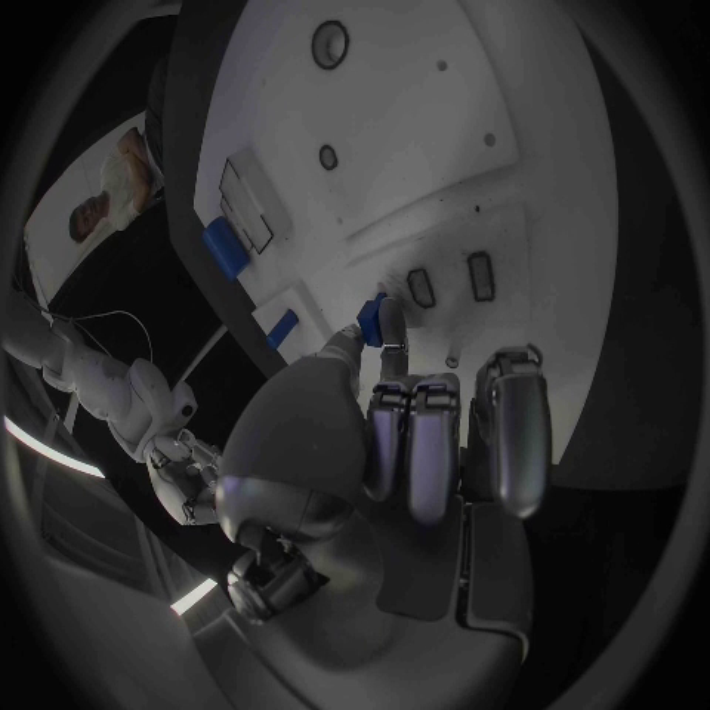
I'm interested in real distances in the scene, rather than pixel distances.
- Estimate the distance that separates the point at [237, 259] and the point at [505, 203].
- Around 24.5 centimeters.
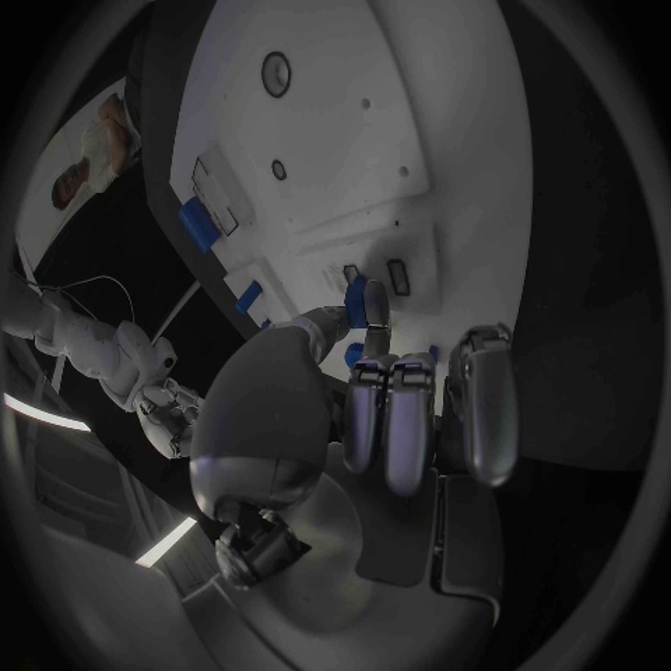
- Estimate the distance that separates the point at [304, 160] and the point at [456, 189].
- Around 8.3 centimeters.
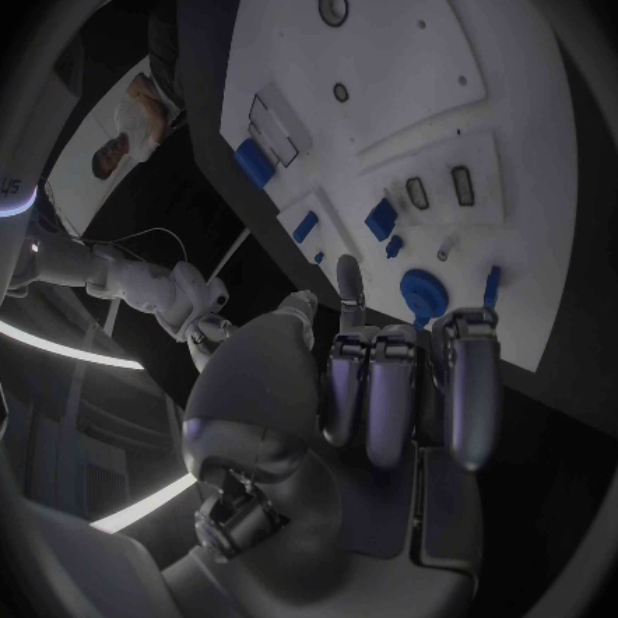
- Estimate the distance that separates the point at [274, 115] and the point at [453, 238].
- Around 18.2 centimeters.
